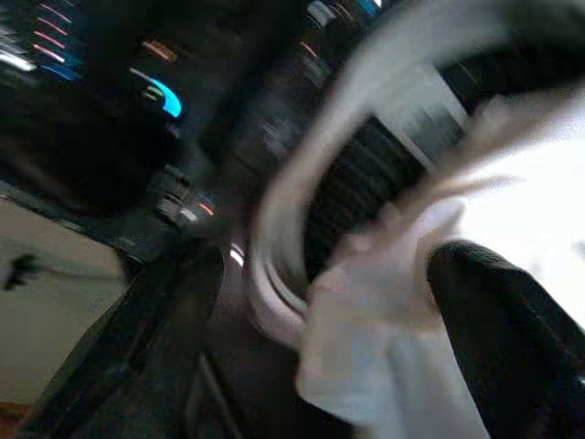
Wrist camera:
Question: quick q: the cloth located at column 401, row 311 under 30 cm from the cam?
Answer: yes

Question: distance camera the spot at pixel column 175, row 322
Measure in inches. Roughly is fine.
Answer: 3 in

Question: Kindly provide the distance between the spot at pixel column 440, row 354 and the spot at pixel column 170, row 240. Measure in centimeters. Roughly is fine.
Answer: 27 cm

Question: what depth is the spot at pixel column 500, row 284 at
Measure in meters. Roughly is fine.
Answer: 0.07 m

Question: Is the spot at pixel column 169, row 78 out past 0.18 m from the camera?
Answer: yes

